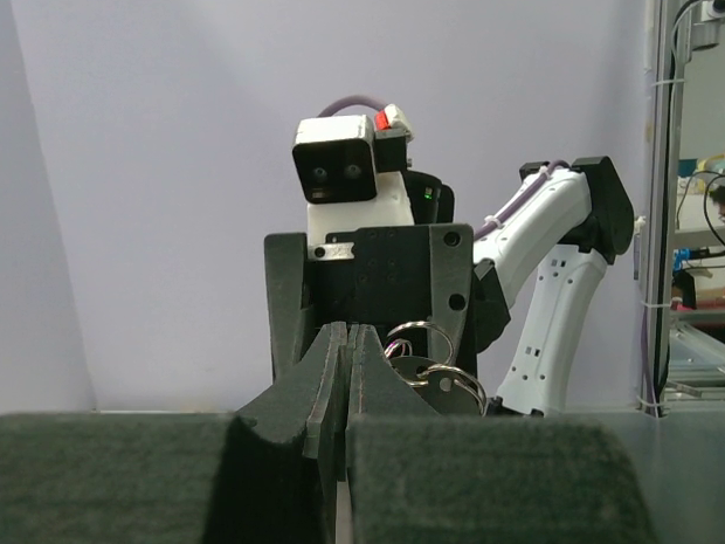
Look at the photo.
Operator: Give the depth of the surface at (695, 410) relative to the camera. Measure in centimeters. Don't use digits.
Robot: Seventy-four centimetres.
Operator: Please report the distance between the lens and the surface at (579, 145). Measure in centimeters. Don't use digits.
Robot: Seventy-one centimetres.
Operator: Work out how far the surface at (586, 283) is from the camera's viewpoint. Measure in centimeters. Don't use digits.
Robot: Forty-nine centimetres.
